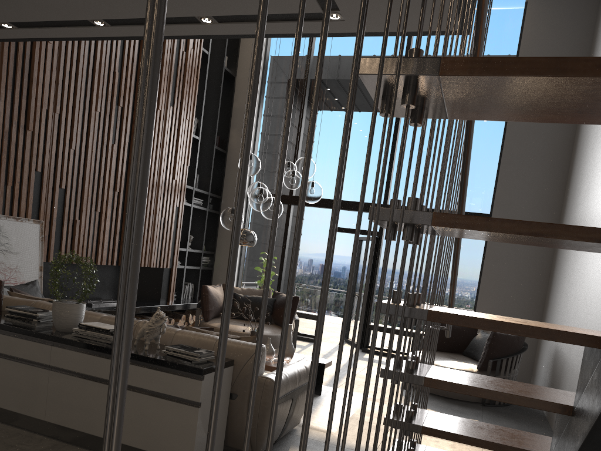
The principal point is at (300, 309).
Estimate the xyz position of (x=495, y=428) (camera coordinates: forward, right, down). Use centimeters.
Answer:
(192, 73, 45)

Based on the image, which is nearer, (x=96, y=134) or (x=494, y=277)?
(x=96, y=134)

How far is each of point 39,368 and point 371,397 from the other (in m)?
3.45

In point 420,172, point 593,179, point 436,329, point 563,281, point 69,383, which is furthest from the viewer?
point 420,172

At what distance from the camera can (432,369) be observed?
1.74m

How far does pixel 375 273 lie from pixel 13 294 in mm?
5814

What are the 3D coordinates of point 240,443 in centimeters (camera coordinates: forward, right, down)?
(351, -41, 92)

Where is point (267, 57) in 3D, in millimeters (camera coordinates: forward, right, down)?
(9305, -590, -4550)

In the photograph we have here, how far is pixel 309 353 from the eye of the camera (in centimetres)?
795

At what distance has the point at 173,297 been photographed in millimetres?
8196

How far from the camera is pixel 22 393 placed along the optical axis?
351 cm

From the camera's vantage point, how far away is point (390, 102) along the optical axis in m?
0.97

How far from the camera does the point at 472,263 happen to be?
8328 mm

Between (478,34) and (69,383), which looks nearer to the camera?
(478,34)

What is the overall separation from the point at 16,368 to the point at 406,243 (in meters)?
3.26

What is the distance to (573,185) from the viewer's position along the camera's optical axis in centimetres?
689

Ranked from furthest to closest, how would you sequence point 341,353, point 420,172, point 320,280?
point 320,280, point 420,172, point 341,353

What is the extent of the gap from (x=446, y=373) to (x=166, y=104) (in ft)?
22.4

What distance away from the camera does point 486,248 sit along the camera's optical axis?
7.99 metres

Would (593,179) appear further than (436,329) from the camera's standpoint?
Yes

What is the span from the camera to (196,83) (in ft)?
25.8

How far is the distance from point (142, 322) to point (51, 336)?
607 millimetres

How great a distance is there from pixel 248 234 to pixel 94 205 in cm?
190
